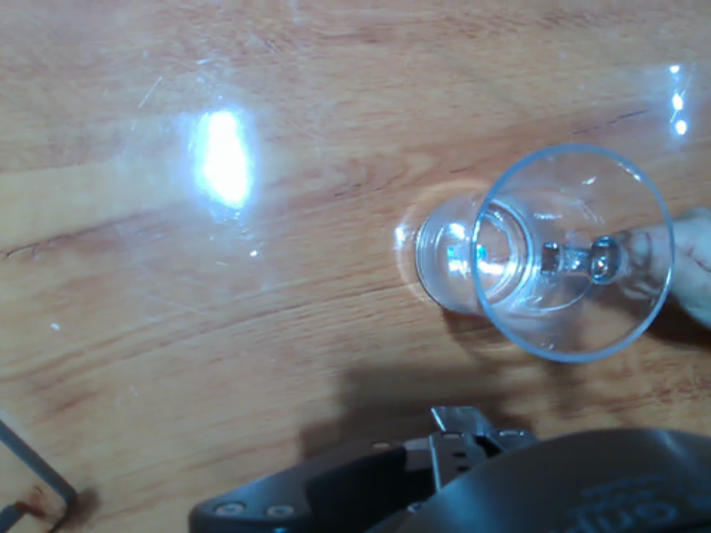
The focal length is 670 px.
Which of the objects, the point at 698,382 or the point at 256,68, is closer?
the point at 256,68

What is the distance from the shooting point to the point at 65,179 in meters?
0.385

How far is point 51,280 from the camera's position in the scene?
0.385 meters

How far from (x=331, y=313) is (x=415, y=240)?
68mm

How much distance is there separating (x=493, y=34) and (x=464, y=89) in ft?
0.125

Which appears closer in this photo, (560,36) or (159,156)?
(159,156)

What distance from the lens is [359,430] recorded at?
40.8 centimetres

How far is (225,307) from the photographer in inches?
15.62

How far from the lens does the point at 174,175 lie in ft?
1.285

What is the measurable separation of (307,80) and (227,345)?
6.50 inches

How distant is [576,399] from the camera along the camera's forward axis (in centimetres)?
42.3

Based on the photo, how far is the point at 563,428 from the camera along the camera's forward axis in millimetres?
423

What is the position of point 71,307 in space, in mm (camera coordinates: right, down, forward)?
(-164, 24, 386)

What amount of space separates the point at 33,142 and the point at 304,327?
18.9 cm

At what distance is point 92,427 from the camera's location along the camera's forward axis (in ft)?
1.277

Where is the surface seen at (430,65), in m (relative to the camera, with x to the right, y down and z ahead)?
(0.045, -0.122, 0.408)

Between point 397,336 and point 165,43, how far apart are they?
0.221 metres

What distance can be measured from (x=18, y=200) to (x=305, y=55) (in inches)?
7.33

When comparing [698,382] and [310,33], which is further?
[698,382]

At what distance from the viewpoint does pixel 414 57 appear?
406mm

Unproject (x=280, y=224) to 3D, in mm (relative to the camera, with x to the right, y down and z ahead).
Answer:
(-45, -25, 400)
